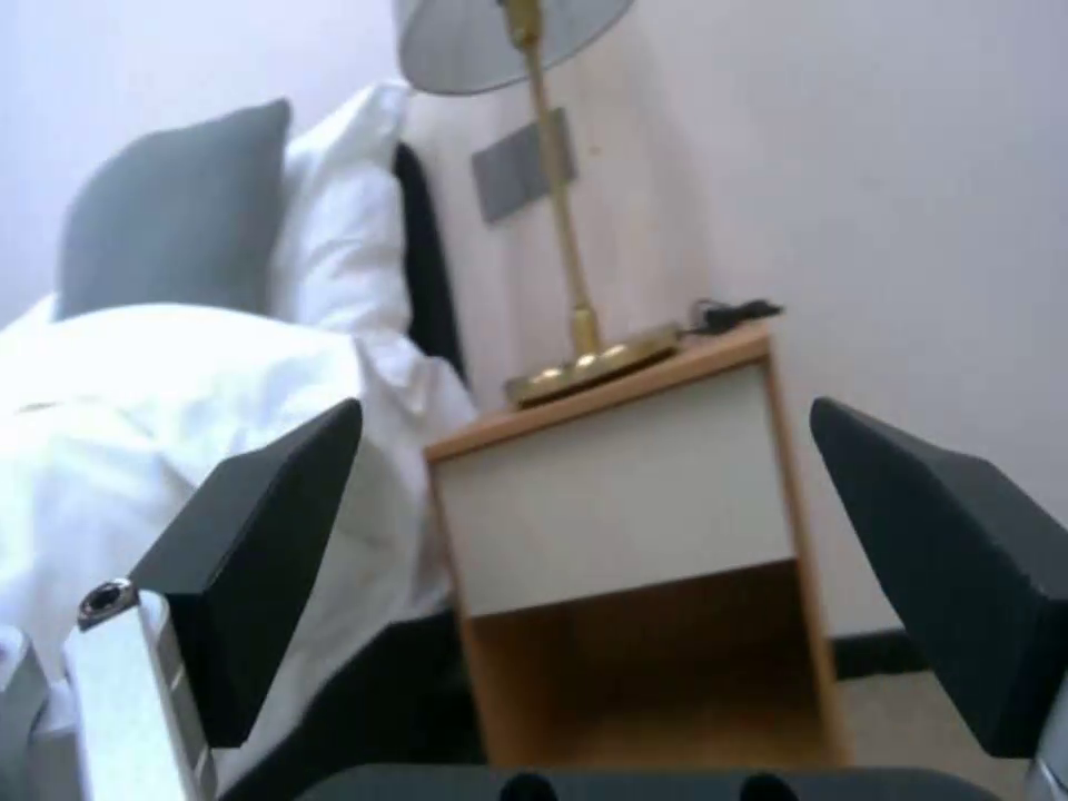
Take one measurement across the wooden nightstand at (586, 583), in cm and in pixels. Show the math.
True size ≈ 39.1 cm
Edges: (457, 608), (807, 542)
Size in the image = √((807 − 457)² + (608 − 542)²) = 356 px
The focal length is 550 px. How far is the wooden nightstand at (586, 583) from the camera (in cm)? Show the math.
Depth = focal length × true size / size in the image = 550 × 39.1 / 356 = 60.4 cm
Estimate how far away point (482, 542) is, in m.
0.637
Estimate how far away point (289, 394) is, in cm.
38.5
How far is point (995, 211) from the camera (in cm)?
69.8
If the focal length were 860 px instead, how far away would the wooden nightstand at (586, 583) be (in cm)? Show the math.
Depth = focal length × true size / size in the image = 860 × 39.1 / 356 = 94.5 cm
